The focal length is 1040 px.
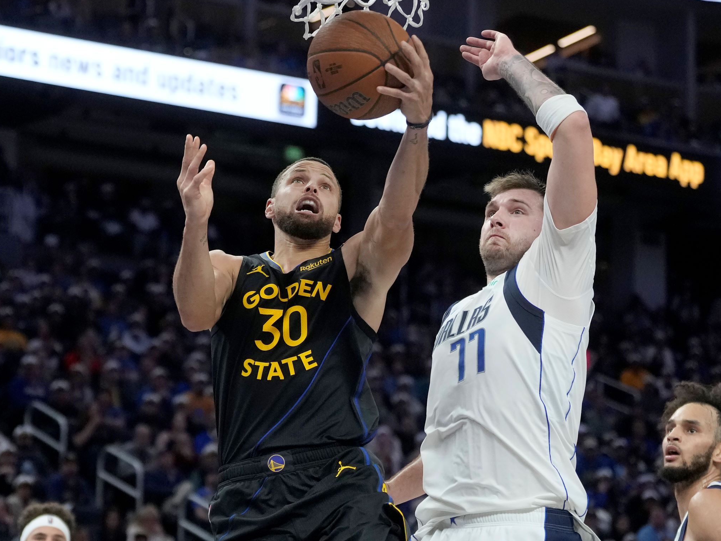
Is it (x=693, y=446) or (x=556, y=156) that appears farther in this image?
(x=693, y=446)

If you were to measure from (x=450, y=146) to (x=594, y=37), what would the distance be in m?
7.39

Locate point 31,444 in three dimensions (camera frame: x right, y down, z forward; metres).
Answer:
(-2.94, 1.55, 9.36)

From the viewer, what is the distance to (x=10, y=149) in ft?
56.4

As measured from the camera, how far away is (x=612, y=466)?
42.5ft

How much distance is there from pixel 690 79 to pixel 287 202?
1873 centimetres

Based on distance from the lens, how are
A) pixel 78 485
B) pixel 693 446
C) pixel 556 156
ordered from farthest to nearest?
pixel 78 485 → pixel 693 446 → pixel 556 156

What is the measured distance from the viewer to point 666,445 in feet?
15.2

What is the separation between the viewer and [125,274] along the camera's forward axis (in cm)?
1388

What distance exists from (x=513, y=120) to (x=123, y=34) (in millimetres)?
6202

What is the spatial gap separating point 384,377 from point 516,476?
10130 millimetres

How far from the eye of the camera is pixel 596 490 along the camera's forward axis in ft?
39.5

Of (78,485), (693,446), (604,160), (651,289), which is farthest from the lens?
(651,289)

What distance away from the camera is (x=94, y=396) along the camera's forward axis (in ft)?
34.9

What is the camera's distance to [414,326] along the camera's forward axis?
15686 mm

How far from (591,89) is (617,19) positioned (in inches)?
89.3

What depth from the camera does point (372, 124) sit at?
15.5m

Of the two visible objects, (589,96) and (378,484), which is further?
(589,96)

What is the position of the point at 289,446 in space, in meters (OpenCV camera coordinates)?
(-0.24, 0.60, 3.56)

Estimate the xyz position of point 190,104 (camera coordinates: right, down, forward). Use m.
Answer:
(-2.34, -2.28, 14.38)

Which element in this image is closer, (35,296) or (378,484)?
(378,484)

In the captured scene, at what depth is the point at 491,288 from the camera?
142 inches

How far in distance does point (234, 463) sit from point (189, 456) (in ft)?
21.2
